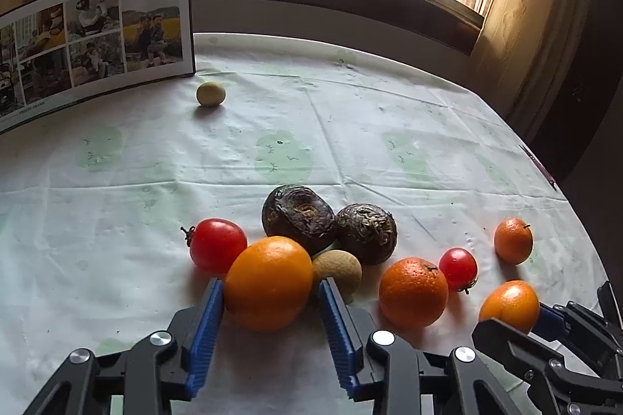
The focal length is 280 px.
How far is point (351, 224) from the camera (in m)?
0.153
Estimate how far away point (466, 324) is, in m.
0.135
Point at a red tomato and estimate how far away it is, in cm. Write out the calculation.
Location: (218, 245)
Endpoints: (190, 257), (246, 236)
Apparent span = sqrt((246 - 190)**2 + (257 - 236)**2) = 60 px
True span ~ 2.9 cm
Depth = focal length * true span / apparent span = 280 * 2.9 / 60 = 13.5 cm
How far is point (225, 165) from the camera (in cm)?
19.7
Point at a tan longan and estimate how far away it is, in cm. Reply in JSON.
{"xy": [339, 268], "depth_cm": 13.0}
